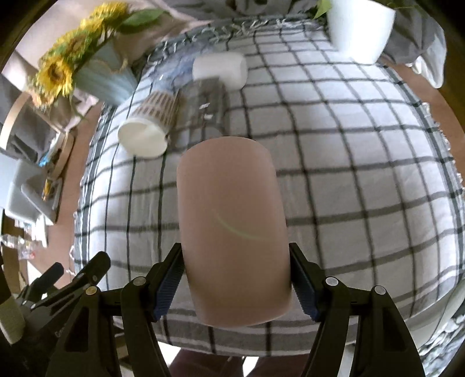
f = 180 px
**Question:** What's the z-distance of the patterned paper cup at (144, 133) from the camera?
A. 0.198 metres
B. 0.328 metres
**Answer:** A.

